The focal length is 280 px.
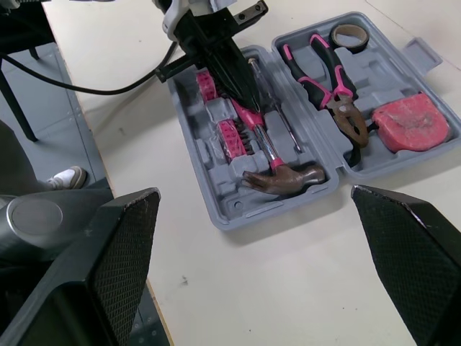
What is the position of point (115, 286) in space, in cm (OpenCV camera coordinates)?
(-2.6, 2.6, 6.4)

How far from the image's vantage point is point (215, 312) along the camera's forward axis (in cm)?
23.5

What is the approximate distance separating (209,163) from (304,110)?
0.359ft

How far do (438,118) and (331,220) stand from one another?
0.452 ft

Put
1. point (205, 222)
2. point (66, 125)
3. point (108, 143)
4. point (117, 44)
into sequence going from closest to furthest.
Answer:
point (205, 222) → point (108, 143) → point (117, 44) → point (66, 125)

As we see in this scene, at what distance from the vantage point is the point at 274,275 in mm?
240

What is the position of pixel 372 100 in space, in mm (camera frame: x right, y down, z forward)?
(144, -76, 284)

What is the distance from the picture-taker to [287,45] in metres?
0.330

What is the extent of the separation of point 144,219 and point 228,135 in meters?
0.205

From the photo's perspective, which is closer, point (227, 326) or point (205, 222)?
point (227, 326)

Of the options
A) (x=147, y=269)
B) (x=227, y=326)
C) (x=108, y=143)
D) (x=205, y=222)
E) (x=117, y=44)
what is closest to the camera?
(x=147, y=269)

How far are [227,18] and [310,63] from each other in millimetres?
117

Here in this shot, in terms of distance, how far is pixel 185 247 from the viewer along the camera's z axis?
261 mm

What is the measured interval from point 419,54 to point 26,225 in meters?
0.488

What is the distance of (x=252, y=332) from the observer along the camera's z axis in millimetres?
225

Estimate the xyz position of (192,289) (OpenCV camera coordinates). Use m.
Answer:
(-0.033, 0.101, 0.245)

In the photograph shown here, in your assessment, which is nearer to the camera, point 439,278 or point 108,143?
point 439,278

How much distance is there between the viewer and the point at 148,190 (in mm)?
103

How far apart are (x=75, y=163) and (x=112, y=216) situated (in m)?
1.294

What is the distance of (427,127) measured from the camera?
0.835 ft

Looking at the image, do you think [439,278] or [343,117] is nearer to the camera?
[439,278]

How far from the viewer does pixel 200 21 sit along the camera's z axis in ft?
0.829

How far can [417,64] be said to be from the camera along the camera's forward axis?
0.939 ft
